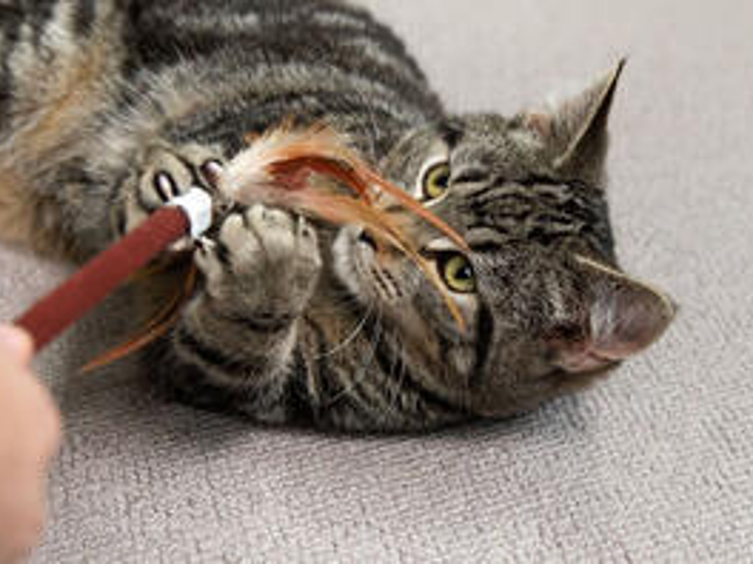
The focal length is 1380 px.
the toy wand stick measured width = 1.0 cm
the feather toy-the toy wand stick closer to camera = the toy wand stick
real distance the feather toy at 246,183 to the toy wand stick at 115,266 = 12.0 cm
